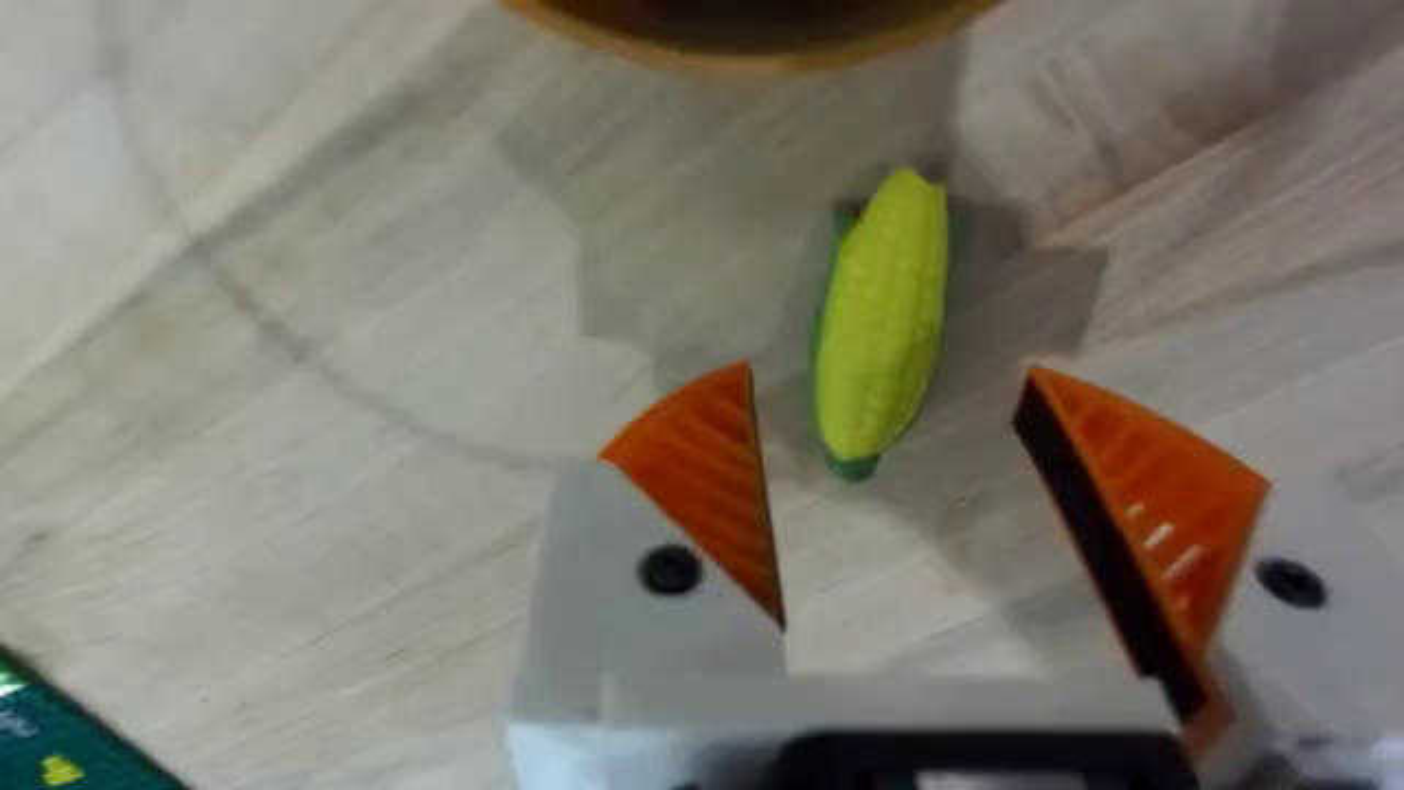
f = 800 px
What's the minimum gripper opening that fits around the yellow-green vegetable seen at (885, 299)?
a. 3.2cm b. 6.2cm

a

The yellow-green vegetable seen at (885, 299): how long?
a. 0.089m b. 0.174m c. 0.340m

a

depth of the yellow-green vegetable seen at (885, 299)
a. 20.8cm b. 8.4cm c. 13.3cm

a

